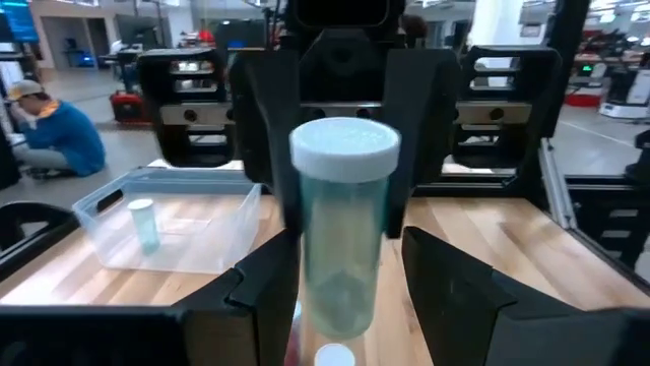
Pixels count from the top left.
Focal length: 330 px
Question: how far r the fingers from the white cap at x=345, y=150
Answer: roughly 41 mm

